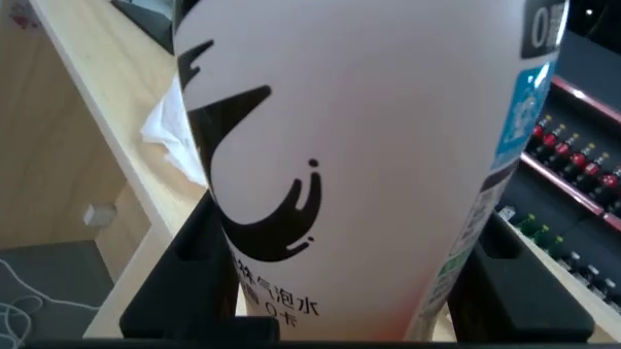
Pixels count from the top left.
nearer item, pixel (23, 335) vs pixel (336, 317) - pixel (336, 317)
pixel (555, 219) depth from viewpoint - 179.5 cm
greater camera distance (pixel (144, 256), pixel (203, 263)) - pixel (144, 256)
